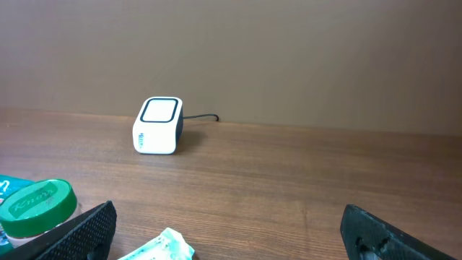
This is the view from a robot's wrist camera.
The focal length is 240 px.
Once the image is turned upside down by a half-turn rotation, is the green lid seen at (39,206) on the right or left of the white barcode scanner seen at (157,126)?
Right
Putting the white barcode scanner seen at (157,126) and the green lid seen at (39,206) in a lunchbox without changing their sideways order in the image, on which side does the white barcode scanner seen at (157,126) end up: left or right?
Right
